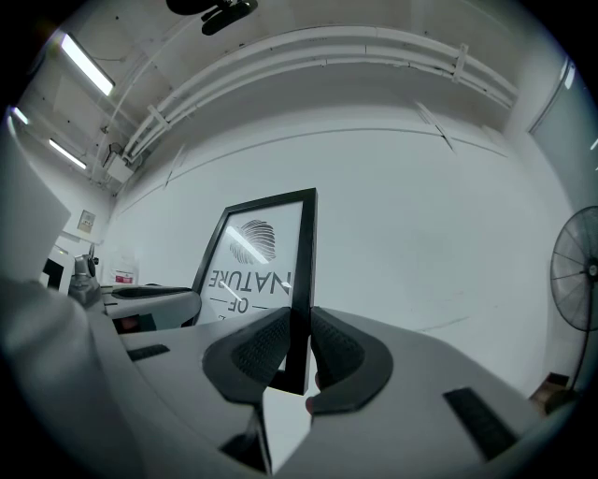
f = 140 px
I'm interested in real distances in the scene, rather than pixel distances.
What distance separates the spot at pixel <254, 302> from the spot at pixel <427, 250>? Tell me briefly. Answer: roughly 25.5 inches
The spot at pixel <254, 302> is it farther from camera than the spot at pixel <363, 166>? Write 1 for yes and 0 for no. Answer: 0
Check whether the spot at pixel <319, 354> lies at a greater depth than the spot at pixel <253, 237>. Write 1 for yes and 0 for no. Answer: 0
